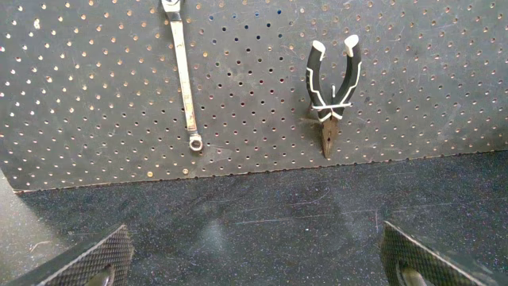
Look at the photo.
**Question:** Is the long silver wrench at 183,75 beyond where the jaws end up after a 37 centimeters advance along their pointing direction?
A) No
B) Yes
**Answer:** A) No

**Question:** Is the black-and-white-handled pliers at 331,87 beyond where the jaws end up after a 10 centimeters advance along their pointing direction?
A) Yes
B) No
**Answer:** A) Yes

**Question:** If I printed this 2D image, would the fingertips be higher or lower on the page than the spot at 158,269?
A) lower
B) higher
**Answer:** B) higher

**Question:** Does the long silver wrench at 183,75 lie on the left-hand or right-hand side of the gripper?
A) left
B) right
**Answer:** A) left

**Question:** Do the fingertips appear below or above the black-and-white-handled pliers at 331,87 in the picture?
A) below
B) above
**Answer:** A) below

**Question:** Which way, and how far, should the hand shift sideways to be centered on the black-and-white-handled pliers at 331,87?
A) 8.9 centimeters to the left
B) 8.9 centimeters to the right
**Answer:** B) 8.9 centimeters to the right

